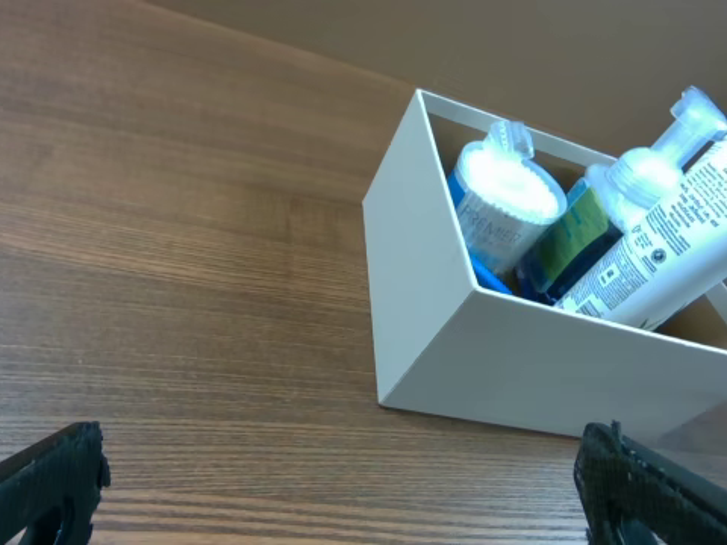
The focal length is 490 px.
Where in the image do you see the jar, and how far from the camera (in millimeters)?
(509, 197), 320 millimeters

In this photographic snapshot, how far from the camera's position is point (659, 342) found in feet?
0.774

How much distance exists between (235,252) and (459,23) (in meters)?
0.424

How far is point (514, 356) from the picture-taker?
0.789 ft

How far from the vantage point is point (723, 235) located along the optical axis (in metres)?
0.245

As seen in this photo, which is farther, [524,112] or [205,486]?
[524,112]

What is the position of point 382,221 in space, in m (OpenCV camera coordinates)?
(0.012, -0.035, 0.339)

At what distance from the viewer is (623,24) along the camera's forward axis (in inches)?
23.48

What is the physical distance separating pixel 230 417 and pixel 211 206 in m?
0.156

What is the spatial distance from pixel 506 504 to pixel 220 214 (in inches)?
9.80

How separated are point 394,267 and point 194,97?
25.2cm

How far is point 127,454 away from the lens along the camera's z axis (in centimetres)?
20.9

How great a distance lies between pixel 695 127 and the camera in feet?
0.973

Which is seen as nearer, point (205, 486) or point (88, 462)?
point (88, 462)

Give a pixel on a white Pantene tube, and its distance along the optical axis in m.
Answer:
(721, 191), 0.251 m

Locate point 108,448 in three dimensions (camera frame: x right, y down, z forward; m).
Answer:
(-0.111, 0.077, 0.207)

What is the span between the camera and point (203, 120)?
400mm

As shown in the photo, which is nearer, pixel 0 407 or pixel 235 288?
pixel 0 407

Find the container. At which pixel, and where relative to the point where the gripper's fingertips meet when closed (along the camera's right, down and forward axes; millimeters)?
(441, 303), offset (40, -20, 133)

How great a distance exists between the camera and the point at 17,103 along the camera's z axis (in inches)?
13.13
